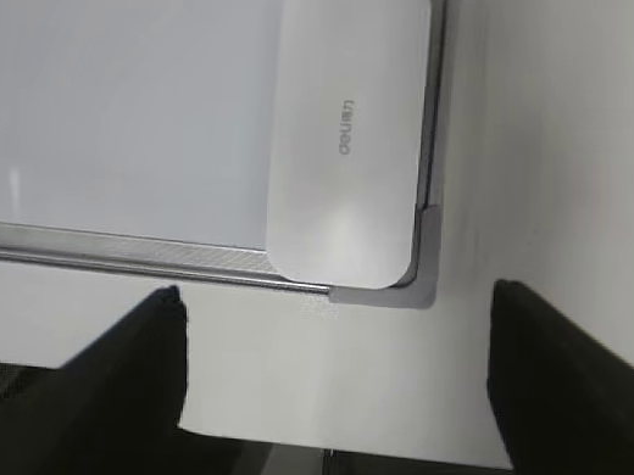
The camera's distance to the eraser near x=346, y=132 comes out to 10 in.
The camera's distance to the surface at x=72, y=429 comes out to 3 in.
The camera's distance to the surface at x=167, y=168 comes out to 11 in.
